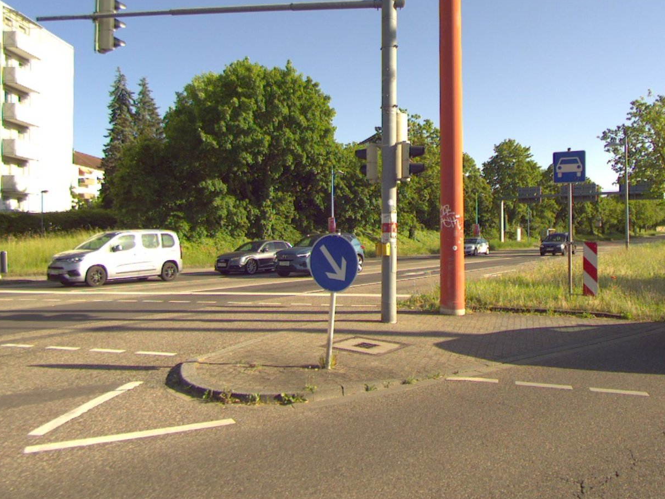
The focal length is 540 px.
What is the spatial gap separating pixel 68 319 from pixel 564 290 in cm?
896

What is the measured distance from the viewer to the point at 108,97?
6583 cm

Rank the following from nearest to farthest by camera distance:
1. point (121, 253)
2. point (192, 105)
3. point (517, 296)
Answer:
point (517, 296), point (121, 253), point (192, 105)

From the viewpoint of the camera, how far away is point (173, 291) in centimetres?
1429

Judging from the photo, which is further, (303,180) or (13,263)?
(303,180)

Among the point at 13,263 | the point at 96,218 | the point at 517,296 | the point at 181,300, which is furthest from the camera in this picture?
the point at 96,218

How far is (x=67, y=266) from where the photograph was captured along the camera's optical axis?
16841mm

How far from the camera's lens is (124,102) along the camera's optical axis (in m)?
65.2

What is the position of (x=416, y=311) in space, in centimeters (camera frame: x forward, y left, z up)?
(988, -152, -107)

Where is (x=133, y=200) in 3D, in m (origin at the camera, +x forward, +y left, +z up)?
(34.68, 12.61, 3.03)

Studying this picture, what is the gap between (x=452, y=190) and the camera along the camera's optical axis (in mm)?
9726

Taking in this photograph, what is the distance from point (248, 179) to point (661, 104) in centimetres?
3017

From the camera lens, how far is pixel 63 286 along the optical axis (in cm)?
1721

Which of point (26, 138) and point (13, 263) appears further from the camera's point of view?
point (26, 138)

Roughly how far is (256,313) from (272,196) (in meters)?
29.7

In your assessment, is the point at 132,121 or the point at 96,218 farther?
the point at 132,121

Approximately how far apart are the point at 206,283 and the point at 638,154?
34.3 m

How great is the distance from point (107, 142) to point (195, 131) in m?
32.8

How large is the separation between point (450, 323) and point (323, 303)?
3.20 m

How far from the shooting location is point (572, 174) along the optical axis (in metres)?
10.5

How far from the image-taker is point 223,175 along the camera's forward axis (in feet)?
138

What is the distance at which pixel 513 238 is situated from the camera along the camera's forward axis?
69.9 m

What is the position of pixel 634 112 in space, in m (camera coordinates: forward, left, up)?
(38.20, -21.71, 9.40)
